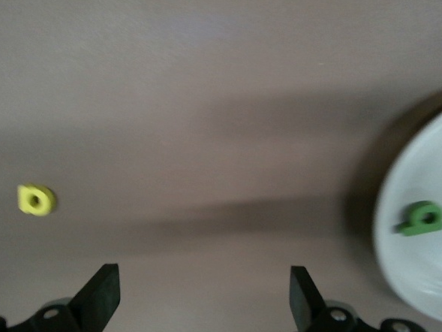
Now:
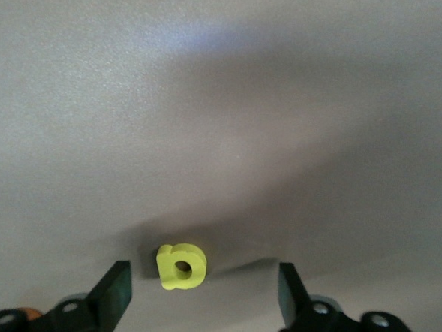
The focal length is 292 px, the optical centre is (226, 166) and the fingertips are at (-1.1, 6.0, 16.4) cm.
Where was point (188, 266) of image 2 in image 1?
[39, 200]
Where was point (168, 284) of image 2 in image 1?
[24, 208]
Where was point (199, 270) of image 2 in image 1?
[45, 204]
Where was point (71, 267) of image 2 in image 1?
out of view
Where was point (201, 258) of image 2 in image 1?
[48, 196]
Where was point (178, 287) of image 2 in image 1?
[31, 212]
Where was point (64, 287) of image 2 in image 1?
out of view
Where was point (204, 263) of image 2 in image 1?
[49, 200]
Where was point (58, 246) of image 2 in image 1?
out of view
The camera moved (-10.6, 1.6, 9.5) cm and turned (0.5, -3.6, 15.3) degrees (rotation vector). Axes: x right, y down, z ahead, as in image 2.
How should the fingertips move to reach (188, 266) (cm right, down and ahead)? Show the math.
Same point in image 1: (39, 200)
Lens distortion: small
Without the rotation = (39, 200) rotated by (-0.5, 3.6, -15.3) degrees = (79, 245)
Parallax in x = 79 - 188 = -109 px
Pixels from centre = 79 - 226 = -147 px
Depth = (focal length · move right - pixels from centre · move ahead) / parallax = (292 · (-10.6) - (-147) · 9.5) / (-109) = (-3095.2 - (-1396.5)) / (-109) = -1698.7 / (-109) = 15.6 cm
Right of the camera = (x - centre x) · depth / focal length = (188 - 226) · 15.6 / 292 = -2.0 cm
Down from the camera = (y - centre y) · depth / focal length = (266 - 166) · 15.6 / 292 = 5.3 cm
From the fingertips = (right, down, depth) - fingertips = (-2.0, 5.3, 15.6) - (-1.1, 6.0, 16.4) = (-0.9, -0.7, -0.8) cm
Would the fingertips close on that exact spot? yes
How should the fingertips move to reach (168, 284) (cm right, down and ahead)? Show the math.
Same point in image 1: (24, 208)
Lens distortion: small
Without the rotation = (24, 208) rotated by (-0.5, 3.6, -15.3) degrees = (67, 257)
Parallax in x = 67 - 168 = -101 px
Pixels from centre = 67 - 226 = -159 px
Depth = (focal length · move right - pixels from centre · move ahead) / parallax = (292 · (-10.6) - (-159) · 9.5) / (-101) = (-3095.2 - (-1510.5)) / (-101) = -1584.7 / (-101) = 15.7 cm
Right of the camera = (x - centre x) · depth / focal length = (168 - 226) · 15.7 / 292 = -3.1 cm
Down from the camera = (y - centre y) · depth / focal length = (284 - 166) · 15.7 / 292 = 6.3 cm
From the fingertips = (right, down, depth) - fingertips = (-3.1, 6.3, 15.7) - (-1.1, 6.0, 16.4) = (-2.0, 0.3, -0.7) cm
Would the fingertips close on that exact spot? maybe
